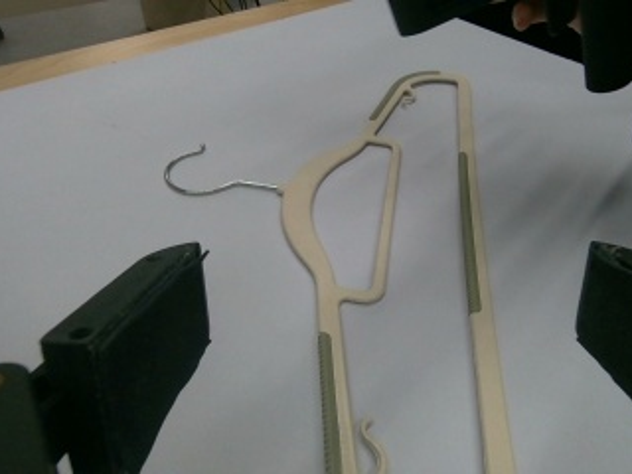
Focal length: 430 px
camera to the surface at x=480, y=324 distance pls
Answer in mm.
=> 211
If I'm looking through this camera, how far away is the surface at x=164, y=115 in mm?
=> 342
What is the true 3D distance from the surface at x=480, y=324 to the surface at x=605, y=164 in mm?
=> 205
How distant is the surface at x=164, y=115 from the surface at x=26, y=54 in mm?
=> 1792
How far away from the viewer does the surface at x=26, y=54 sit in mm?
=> 1713
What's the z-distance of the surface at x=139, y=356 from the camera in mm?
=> 71
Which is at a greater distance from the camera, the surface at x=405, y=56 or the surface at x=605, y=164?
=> surface at x=405, y=56
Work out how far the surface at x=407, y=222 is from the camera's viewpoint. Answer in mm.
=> 266
